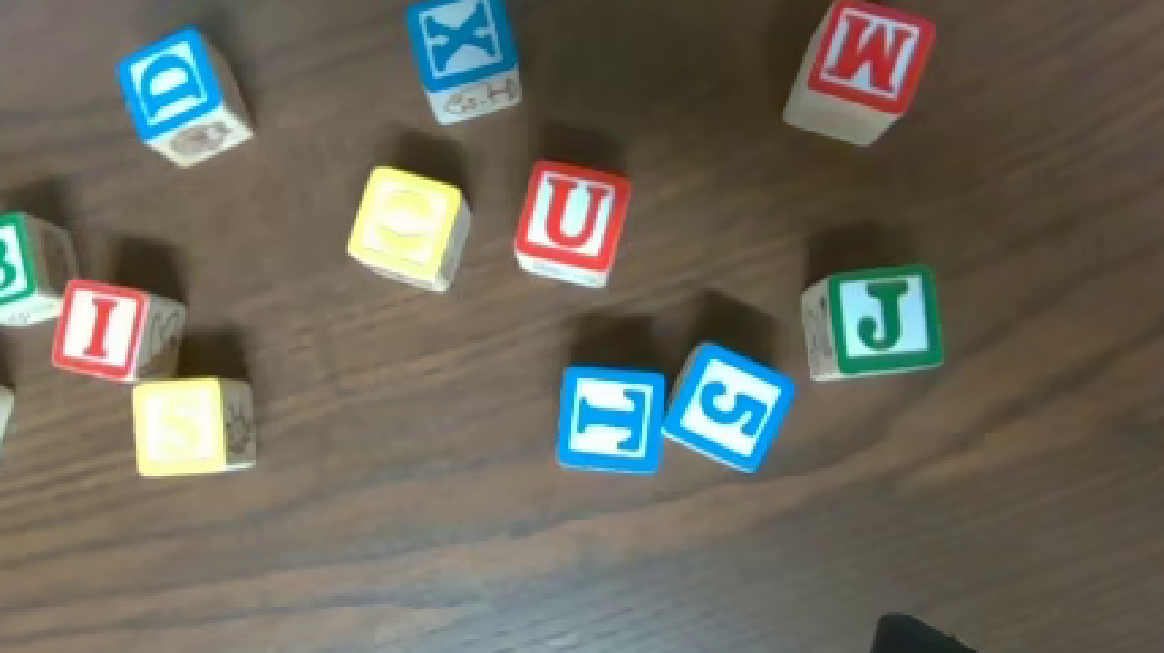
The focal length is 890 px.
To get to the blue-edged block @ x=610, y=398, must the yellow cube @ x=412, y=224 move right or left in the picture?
right
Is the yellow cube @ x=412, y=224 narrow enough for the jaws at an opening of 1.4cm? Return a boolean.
false
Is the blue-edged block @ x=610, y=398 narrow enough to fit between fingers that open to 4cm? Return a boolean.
true
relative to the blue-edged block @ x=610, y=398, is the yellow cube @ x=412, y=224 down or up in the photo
up
